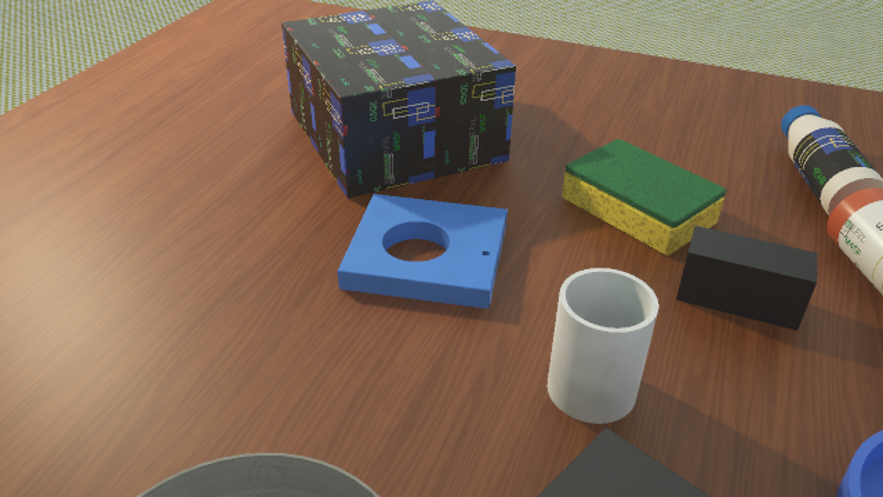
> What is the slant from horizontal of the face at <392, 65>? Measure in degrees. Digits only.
0
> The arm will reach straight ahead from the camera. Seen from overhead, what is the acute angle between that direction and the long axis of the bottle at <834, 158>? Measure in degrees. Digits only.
1
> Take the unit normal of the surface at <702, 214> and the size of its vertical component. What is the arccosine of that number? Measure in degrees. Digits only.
88
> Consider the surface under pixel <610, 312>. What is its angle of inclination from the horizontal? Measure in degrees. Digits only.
90
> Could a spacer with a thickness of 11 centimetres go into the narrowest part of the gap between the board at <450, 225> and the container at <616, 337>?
No
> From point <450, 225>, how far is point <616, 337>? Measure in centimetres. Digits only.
18
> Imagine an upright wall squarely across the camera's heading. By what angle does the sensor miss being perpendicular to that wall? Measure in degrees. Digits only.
53
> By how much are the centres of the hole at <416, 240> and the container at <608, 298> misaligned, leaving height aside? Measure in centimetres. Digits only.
15
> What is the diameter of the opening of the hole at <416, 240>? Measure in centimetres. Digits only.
5
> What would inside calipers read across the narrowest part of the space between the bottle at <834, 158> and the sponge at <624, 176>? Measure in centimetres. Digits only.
7
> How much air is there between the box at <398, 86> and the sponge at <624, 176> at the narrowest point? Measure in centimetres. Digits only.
6
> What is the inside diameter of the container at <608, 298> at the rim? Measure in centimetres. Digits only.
4
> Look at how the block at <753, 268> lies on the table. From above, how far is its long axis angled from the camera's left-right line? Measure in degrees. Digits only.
22
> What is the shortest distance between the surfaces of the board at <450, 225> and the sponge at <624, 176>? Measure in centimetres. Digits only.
6
